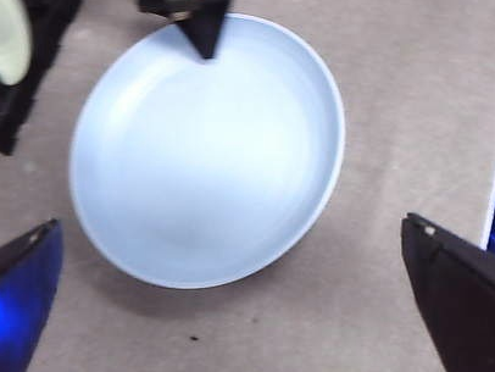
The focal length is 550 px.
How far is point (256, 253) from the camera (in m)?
0.360
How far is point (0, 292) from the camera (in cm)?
10.1
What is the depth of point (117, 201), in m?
0.407
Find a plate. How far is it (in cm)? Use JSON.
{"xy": [206, 161], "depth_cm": 40.1}
